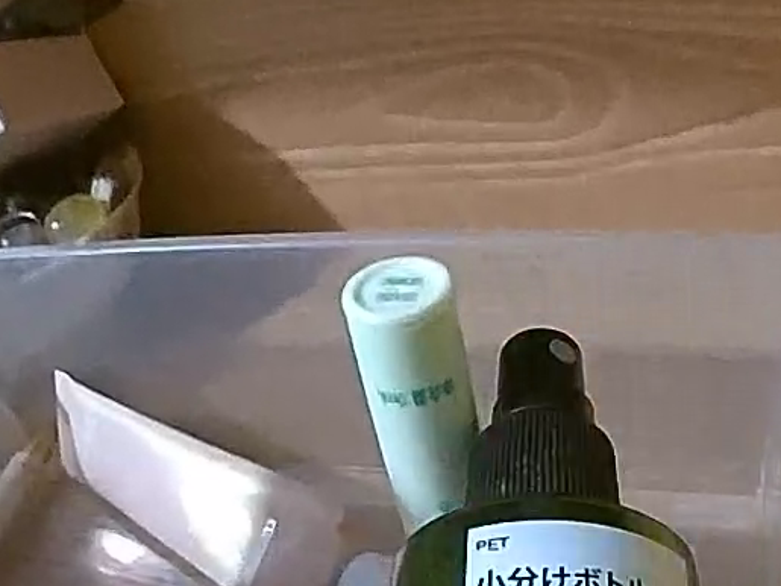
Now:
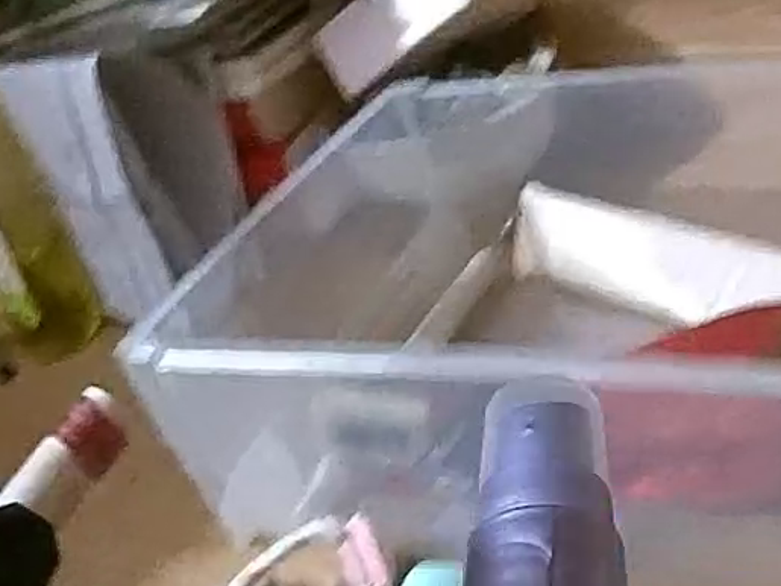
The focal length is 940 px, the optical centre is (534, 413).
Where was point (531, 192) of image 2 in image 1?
[62, 386]
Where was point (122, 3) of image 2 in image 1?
out of view
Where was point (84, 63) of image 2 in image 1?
out of view
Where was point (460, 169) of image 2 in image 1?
out of view
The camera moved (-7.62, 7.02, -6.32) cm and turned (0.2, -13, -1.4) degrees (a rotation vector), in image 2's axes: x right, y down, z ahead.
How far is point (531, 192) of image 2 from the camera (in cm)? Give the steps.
Same point in image 1: (62, 386)
Lens distortion: too large to triangulate
Depth: about 33.6 cm
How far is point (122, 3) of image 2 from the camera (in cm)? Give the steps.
Same point in image 1: out of view, so can't triangulate
Depth: about 35.6 cm
